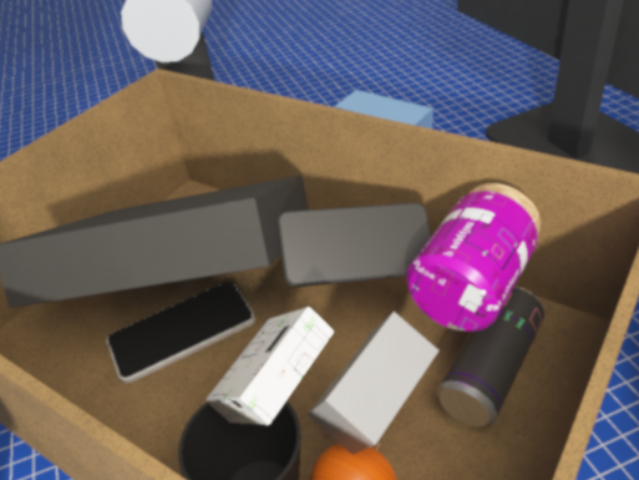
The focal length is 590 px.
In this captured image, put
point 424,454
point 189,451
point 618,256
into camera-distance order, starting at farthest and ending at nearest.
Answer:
point 618,256
point 424,454
point 189,451

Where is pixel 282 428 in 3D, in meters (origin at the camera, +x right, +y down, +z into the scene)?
(-0.030, 0.150, 0.476)

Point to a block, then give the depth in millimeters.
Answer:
(374, 384), 420 millimeters

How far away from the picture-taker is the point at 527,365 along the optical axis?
22.02 inches

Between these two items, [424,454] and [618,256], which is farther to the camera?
[618,256]

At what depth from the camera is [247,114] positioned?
704 millimetres

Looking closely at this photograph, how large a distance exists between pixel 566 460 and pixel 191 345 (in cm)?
39.7

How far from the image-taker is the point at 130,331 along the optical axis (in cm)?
63.8

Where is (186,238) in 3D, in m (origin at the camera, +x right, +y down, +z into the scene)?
(-0.111, -0.001, 0.495)

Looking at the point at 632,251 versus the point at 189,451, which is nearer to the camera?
the point at 189,451

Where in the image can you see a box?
[150,243]

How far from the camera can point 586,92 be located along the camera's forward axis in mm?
726

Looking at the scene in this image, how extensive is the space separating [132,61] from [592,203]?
1002 mm

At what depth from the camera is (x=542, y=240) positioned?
57.4cm

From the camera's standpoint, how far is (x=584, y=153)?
30.98 inches

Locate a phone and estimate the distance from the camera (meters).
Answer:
[178, 331], 0.630 meters

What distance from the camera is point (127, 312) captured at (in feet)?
2.20

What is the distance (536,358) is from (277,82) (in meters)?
0.71

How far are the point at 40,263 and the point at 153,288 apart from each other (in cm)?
18.7

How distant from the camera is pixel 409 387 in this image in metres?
0.43
